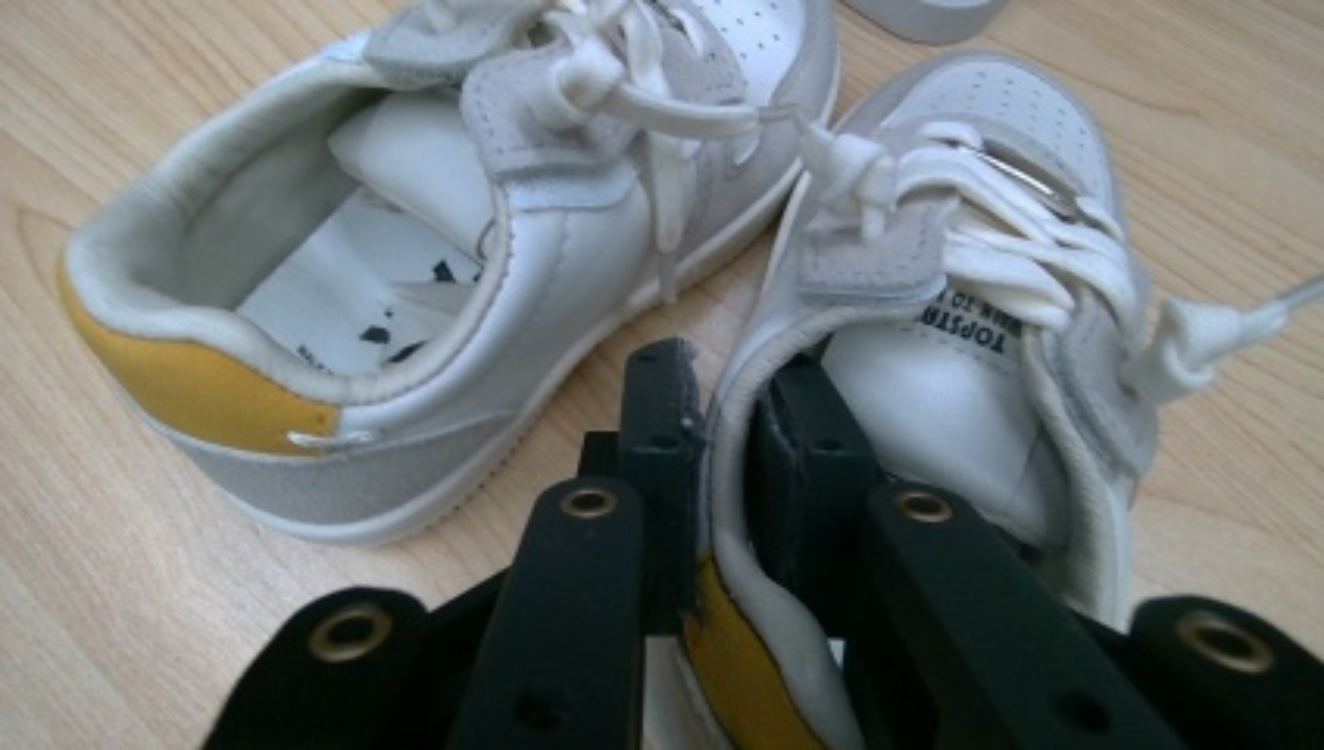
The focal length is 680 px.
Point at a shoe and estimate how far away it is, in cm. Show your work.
Location: (953, 289)
Opposite edges: (750, 321), (1129, 557)
Apparent span = √((1129 - 750)² + (557 - 321)²) = 446 px
Real span ≈ 6.0 cm
Depth = focal length × real span / apparent span = 680 × 6.0 / 446 = 9.1 cm
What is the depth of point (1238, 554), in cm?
14.5
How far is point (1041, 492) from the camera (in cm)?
9.3
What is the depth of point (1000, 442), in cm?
9.4
